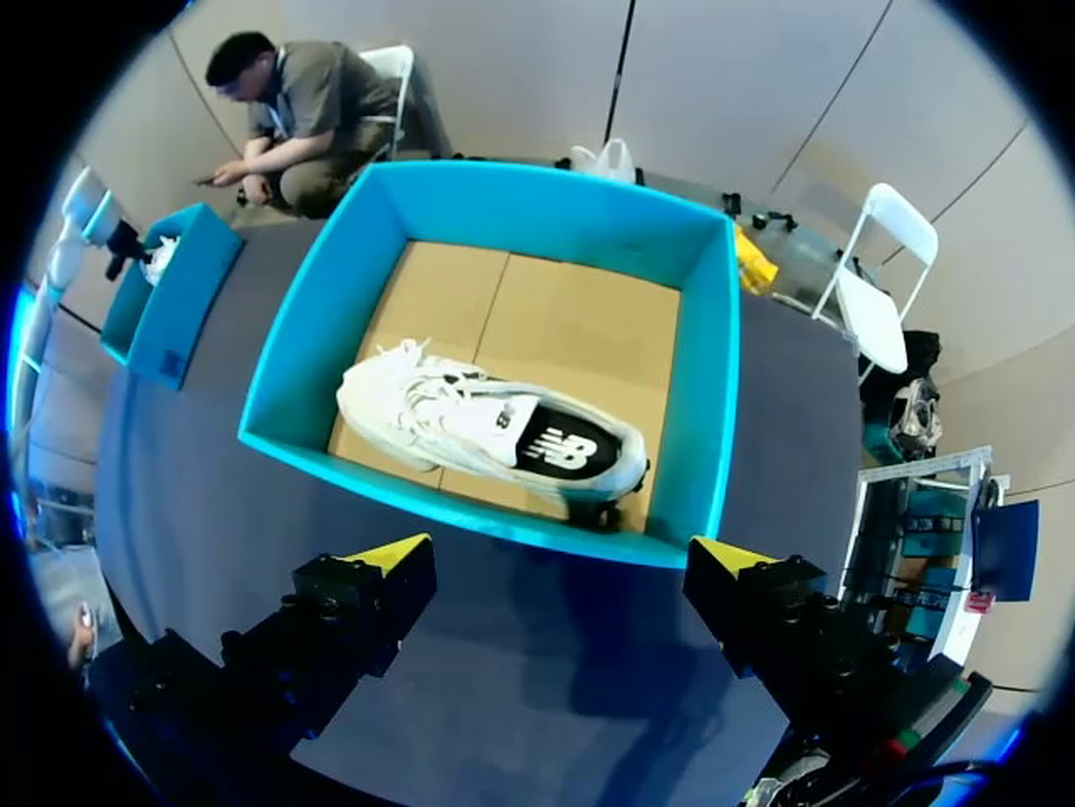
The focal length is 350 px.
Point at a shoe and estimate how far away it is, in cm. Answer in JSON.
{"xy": [430, 411], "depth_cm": 25.9}
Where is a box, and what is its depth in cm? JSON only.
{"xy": [650, 236], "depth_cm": 32.0}
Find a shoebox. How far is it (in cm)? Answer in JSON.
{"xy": [625, 268], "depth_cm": 38.2}
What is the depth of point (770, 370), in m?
0.389
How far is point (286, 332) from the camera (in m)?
0.233
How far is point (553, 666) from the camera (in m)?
0.302
